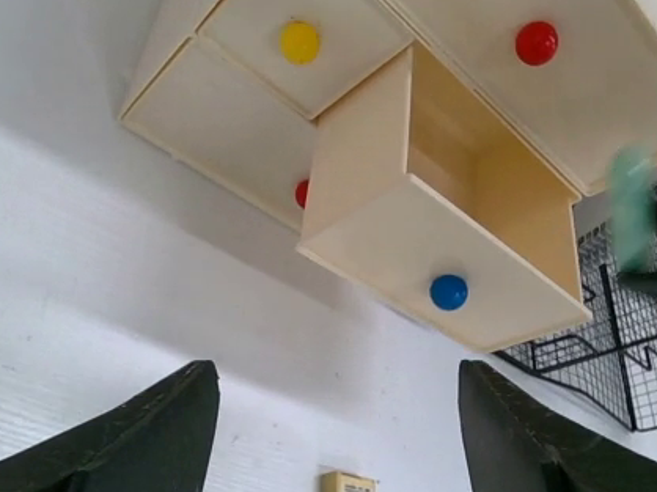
Which would be the incorrect pick if the instruction was 'take the one on the left in this view', the yellow knob located at (299, 38) or the small glossy blue round knob located at (450, 290)? Answer: The small glossy blue round knob.
If the small red knob located at (536, 41) tows the yellow knob located at (299, 38) behind it, which way is the pair heading in the image, left or right? Answer: Right.
Would swinging the camera left bring the small red knob located at (536, 41) closer to the middle of the image? Answer: No.
